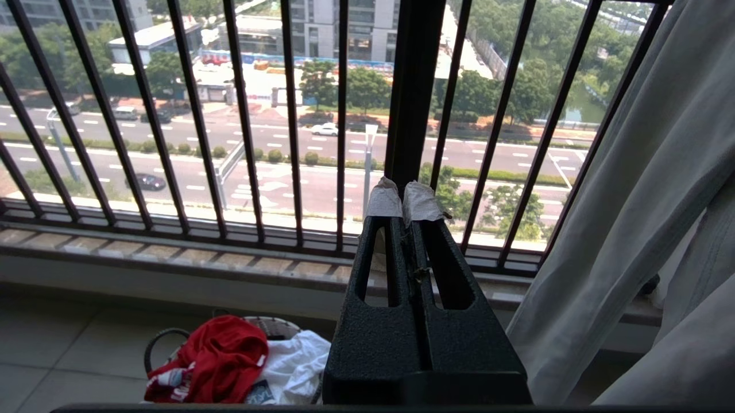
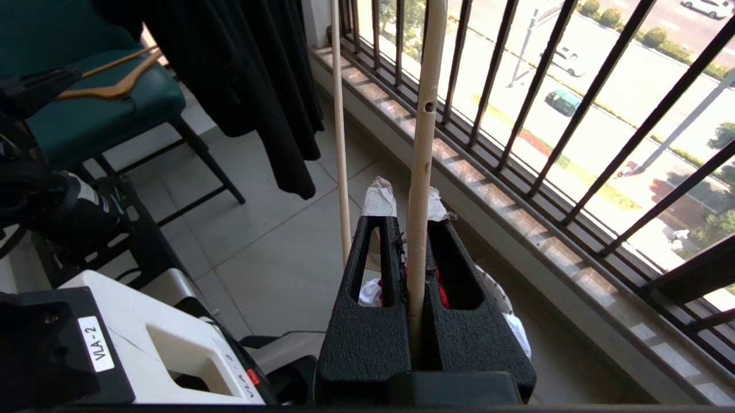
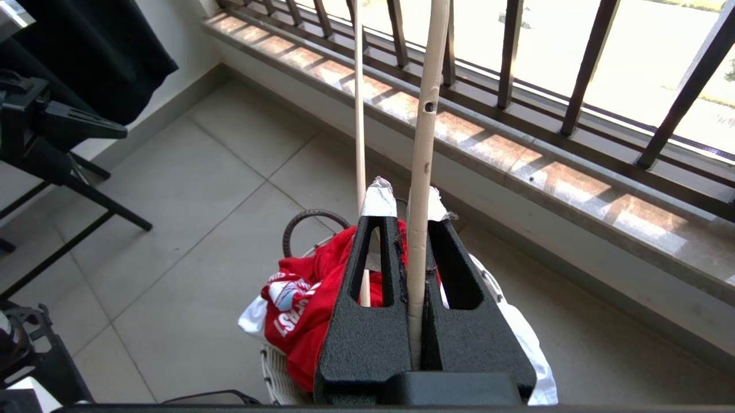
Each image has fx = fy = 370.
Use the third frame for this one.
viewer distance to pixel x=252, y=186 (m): 1.193
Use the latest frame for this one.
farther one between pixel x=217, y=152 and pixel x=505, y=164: pixel x=217, y=152
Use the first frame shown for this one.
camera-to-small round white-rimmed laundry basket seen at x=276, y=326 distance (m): 0.952
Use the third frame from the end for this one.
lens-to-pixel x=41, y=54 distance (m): 0.932
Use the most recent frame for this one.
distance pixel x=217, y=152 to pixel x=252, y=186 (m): 0.237
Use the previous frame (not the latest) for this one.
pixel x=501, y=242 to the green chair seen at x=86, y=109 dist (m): 1.318
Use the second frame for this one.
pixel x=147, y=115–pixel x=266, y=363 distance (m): 0.784
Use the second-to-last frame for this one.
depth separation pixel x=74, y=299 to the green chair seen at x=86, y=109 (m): 0.796
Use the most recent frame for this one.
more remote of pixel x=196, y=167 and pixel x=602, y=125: pixel x=196, y=167
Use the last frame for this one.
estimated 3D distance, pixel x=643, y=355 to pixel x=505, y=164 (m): 0.457
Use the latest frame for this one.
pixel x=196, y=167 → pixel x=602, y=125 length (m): 1.208
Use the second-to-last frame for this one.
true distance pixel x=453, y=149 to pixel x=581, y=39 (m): 0.564
